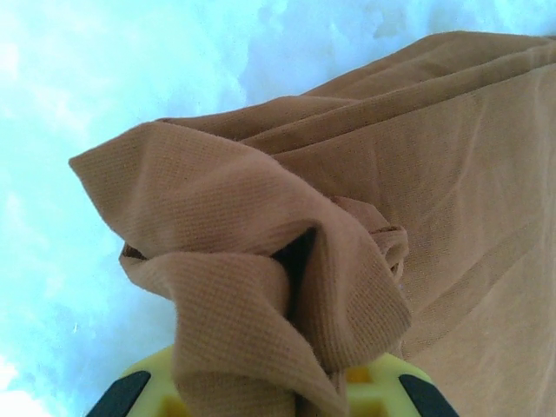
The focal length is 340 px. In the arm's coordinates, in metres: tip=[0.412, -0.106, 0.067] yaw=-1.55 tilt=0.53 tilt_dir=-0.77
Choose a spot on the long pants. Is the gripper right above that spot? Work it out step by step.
Long pants: at (452, 174)
Going straight down, the gripper lands at: (226, 284)
Gap right in the image ≈ 0.103 m
Gap up in the image ≈ 0.047 m
Image right, in the arm's axes = (cos(yaw), sin(yaw)) = (cos(-1.55), sin(-1.55)) = (0.021, -1.000)
Image up, in the arm's axes = (-sin(yaw), cos(yaw)) = (1.000, 0.021)
Move = gap right * image right + gap up * image up = 0.103 * (0.021, -1.000) + 0.047 * (1.000, 0.021) = (0.049, -0.102) m
Target = tip + move = (0.412, -0.106) + (0.049, -0.102) = (0.461, -0.208) m
Length of the move = sqrt(0.049^2 + (-0.102)^2) = 0.113 m
Lined up (within 0.02 m)? 0.113 >= 0.02, so no
